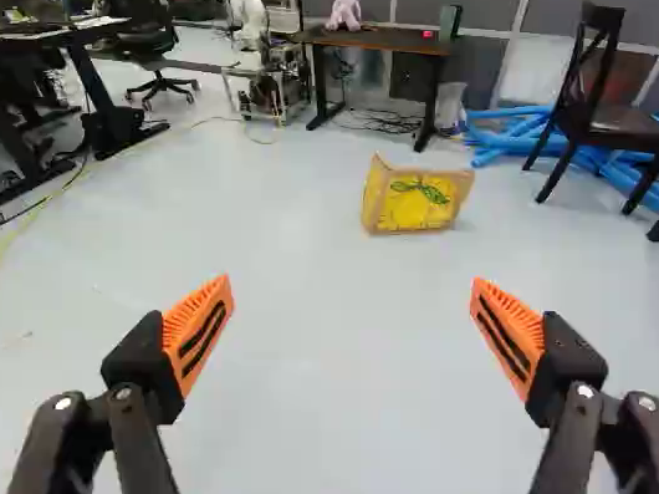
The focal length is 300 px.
Measure longest side of the yellow bag located at x=414, y=199.
Roughly 0.46 m at its longest.
check: width of the yellow bag located at x=414, y=199 < 0.17 m? Write 1 for yes and 0 for no.
0
Which one is closer up, the dark tabletop located at x=372, y=41 or the chair located at x=608, y=125?
It's the chair.
